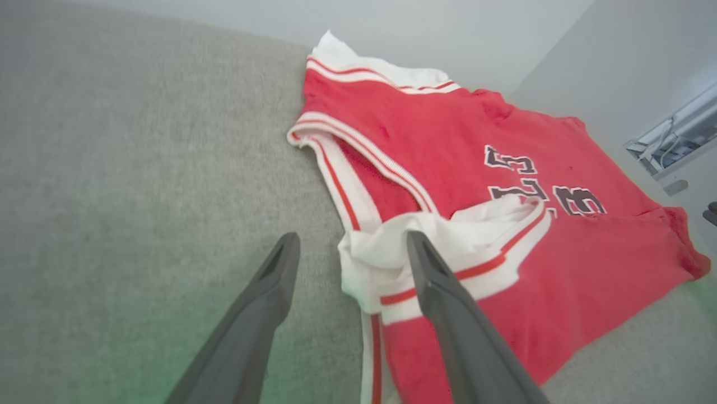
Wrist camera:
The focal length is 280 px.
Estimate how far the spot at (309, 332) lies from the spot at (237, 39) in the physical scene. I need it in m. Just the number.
0.221
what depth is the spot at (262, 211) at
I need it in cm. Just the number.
13.2
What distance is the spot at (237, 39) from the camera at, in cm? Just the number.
21.8
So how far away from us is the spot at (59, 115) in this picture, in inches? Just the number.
5.0
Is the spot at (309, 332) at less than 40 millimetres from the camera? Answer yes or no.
No
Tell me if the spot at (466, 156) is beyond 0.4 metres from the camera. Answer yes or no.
No
